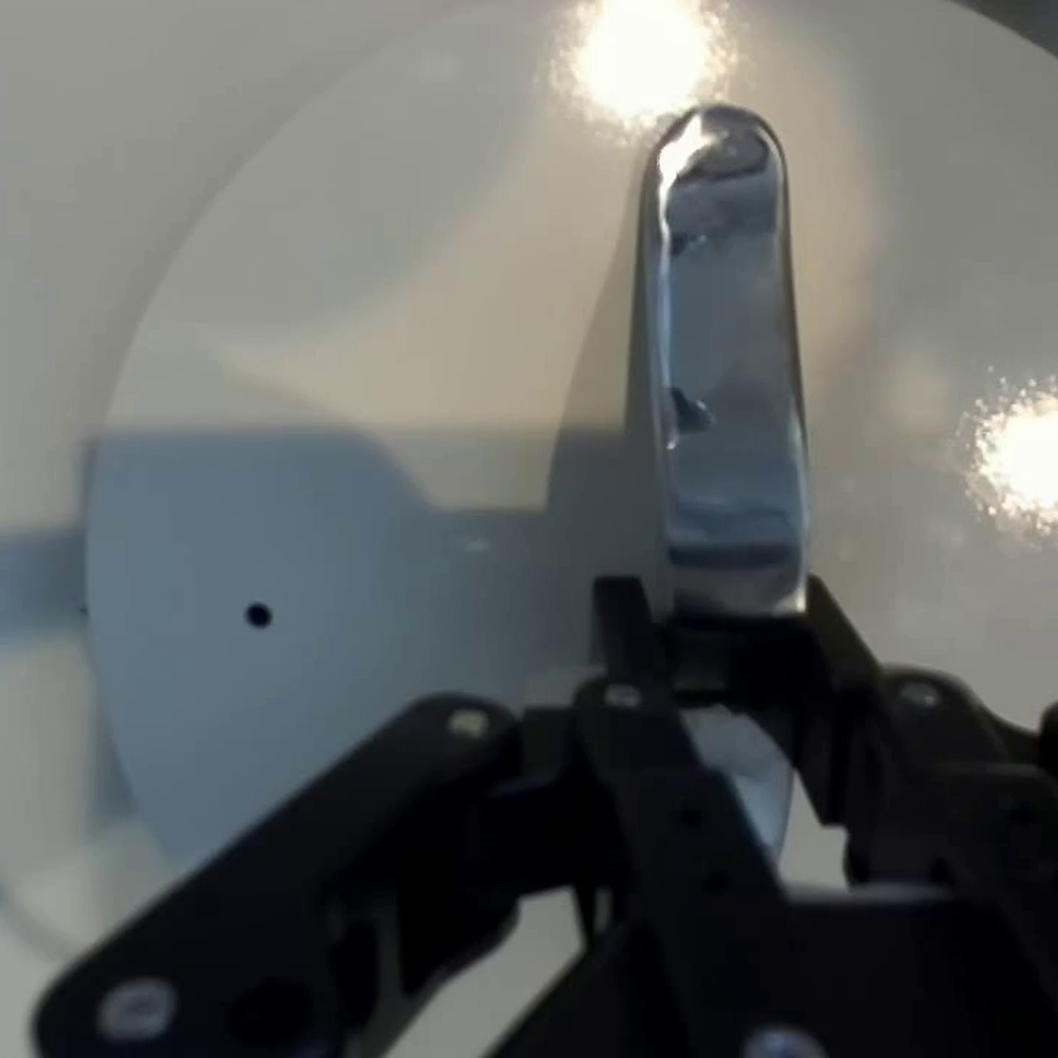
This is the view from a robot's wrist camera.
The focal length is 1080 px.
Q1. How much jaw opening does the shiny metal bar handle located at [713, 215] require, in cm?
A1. 2.2 cm

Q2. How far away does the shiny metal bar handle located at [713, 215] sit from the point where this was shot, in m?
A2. 0.157 m

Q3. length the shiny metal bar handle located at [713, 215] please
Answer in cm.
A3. 7.5 cm

